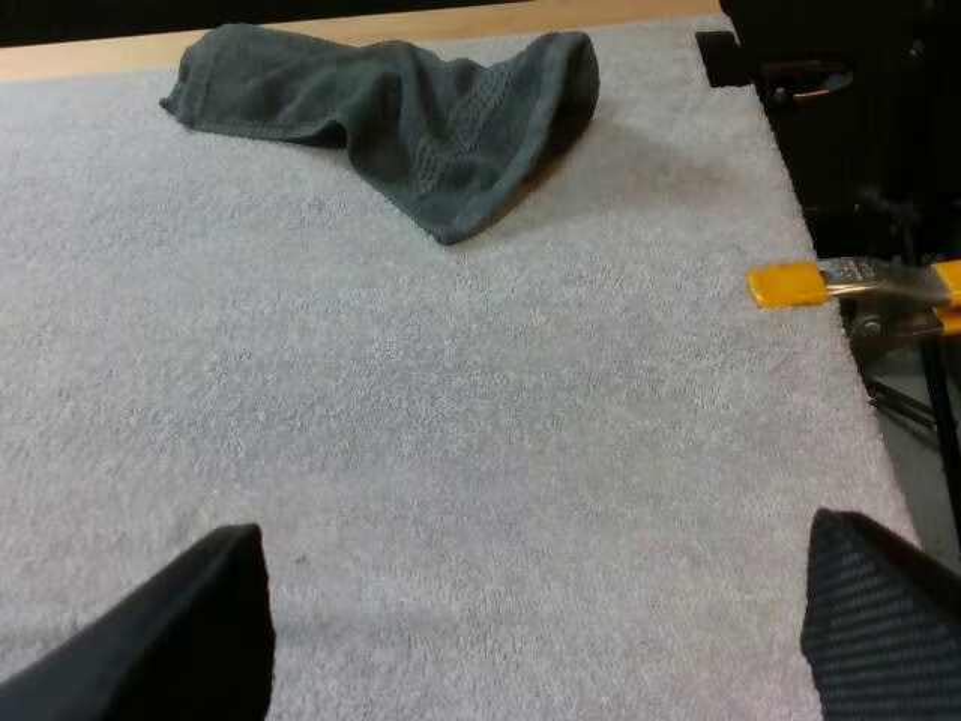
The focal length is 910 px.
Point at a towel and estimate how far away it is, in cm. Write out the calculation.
Position in the image: (445, 135)
Edges: (208, 131), (575, 139)
Span in the image = √((575 - 208)² + (139 - 131)²) = 367 px
Real span ≈ 22.2 cm
Distance from the camera = focal length · real span / span in the image = 910 · 22.2 / 367 = 55.0 cm
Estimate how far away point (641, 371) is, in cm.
40.2
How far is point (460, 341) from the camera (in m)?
0.422
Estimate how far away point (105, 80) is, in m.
0.617
